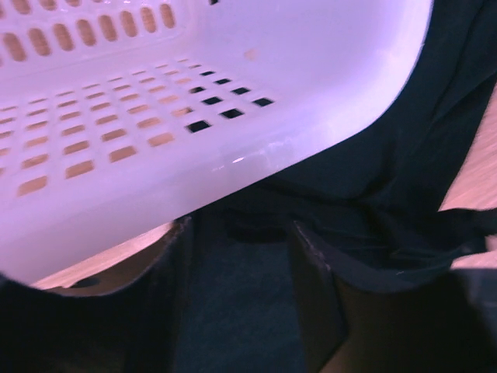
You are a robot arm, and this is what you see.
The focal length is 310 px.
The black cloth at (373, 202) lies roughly 5 in from the fingertips.
